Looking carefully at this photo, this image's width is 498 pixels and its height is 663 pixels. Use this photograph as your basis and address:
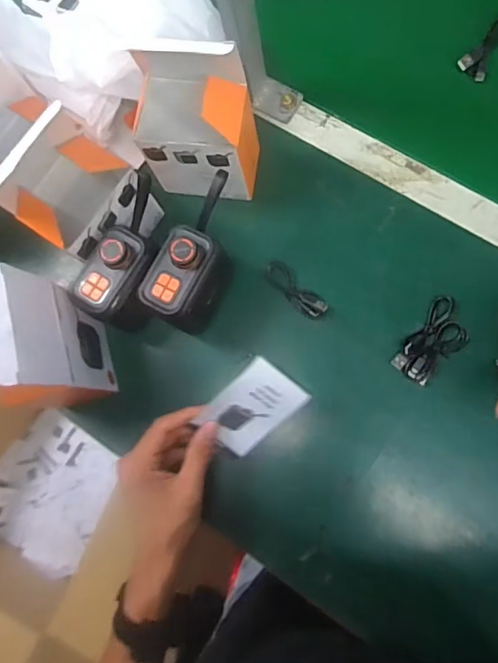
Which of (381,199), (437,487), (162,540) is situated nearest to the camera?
(162,540)

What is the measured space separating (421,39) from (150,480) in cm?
78.1

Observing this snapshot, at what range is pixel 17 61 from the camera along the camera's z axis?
452 millimetres

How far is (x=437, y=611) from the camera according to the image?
17.71 inches

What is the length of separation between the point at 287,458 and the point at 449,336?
0.202 meters

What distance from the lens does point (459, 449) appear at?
18.52 inches

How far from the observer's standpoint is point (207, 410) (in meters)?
0.453

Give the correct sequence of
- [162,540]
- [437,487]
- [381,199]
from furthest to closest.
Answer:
[381,199] > [437,487] > [162,540]

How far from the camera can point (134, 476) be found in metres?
0.414

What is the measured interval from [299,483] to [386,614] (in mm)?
138

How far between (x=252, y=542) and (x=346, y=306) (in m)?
0.252

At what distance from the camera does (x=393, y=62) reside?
0.821 meters

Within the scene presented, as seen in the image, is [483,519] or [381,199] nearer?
[483,519]

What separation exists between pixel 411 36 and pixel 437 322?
55.0 centimetres

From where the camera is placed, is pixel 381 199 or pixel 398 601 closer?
pixel 398 601

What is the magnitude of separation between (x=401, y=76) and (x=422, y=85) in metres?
0.039

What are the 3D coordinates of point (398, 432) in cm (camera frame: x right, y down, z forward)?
(14.6, 9.9, 48.4)

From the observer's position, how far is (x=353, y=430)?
0.496 meters

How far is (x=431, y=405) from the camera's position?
0.481 metres

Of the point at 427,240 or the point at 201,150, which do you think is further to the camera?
the point at 427,240

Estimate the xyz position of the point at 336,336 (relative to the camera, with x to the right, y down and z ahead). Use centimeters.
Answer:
(8.9, 0.5, 50.6)

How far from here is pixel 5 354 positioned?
35.3 centimetres

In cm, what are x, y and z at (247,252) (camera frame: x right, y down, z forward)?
(-0.1, -8.4, 52.3)
